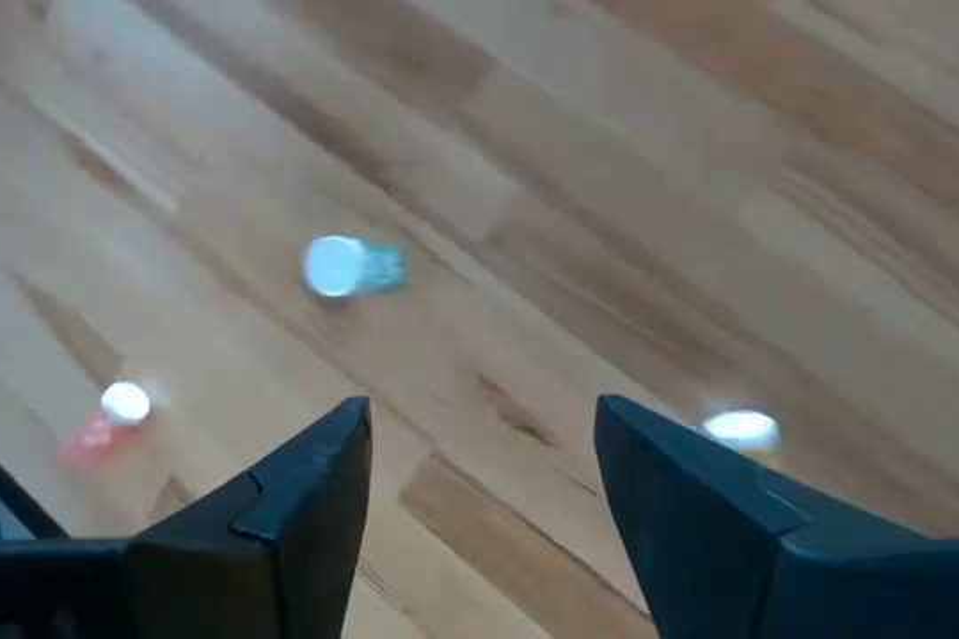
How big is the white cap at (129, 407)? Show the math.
Actual size ≈ 2.7 cm
Edge pixels: (109, 387), (142, 420)
Size in the image = sqrt((142 - 109)^2 + (420 - 387)^2) = 47 px
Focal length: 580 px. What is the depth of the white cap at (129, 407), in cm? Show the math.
Distance from the camera = focal length * actual size / size in the image = 580 * 2.7 / 47 = 33.3 cm
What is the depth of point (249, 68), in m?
0.324
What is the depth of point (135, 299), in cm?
35.5
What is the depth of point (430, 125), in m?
0.297
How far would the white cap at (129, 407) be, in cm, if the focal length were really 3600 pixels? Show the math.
Distance from the camera = focal length * actual size / size in the image = 3600 * 2.7 / 47 = 206.8 cm
